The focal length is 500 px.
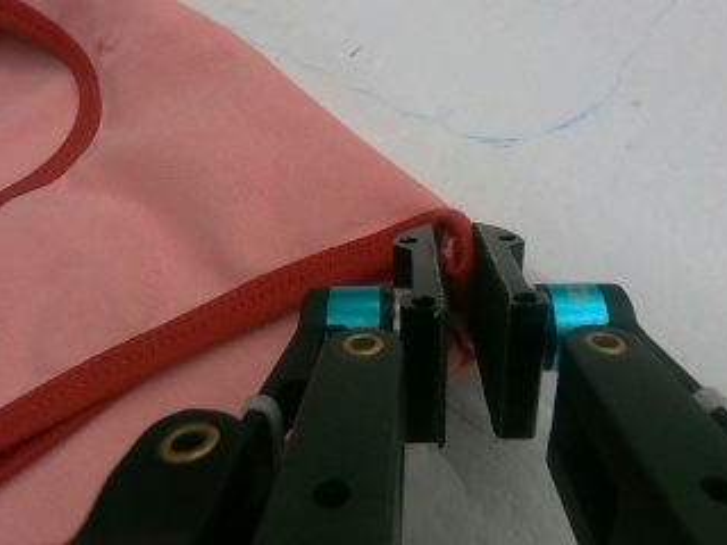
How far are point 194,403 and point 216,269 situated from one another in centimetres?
2.9

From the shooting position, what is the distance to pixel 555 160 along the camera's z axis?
0.128 m

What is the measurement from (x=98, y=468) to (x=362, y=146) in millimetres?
88

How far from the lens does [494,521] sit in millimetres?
92

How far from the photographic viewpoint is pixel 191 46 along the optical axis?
0.149 m

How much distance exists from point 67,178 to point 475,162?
11.3 cm

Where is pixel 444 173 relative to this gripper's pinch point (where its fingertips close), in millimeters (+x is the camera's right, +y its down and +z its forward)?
(4, -33, 21)

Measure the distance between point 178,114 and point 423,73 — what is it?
0.073 meters

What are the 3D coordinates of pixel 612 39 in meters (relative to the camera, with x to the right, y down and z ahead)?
(0.077, -0.072, 0.146)

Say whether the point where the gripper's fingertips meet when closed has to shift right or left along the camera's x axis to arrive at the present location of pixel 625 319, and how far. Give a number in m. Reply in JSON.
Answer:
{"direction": "right", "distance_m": 0.024}

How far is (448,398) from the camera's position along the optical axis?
96 mm

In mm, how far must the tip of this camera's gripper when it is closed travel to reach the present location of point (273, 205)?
45

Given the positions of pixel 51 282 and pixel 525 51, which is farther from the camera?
pixel 525 51

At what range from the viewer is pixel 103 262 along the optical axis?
0.117m

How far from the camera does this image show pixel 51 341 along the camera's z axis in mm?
108

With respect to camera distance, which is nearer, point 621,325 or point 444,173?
point 621,325

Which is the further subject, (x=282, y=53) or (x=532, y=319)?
(x=282, y=53)

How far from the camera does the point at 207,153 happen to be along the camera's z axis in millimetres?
126

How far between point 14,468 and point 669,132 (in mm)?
167

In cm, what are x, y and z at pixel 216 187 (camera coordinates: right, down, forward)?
(-3.5, -2.0, 12.1)

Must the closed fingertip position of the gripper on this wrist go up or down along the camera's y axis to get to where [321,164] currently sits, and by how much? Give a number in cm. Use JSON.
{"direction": "up", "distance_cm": 3.2}

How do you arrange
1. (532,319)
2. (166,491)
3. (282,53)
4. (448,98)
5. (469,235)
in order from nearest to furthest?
(166,491) < (532,319) < (469,235) < (448,98) < (282,53)

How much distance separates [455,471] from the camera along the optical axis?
3.83 inches

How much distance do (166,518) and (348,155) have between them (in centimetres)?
9.0

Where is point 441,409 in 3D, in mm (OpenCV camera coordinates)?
(13, 23, 82)

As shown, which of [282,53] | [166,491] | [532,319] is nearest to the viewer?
[166,491]

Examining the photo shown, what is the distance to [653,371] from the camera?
0.062 m
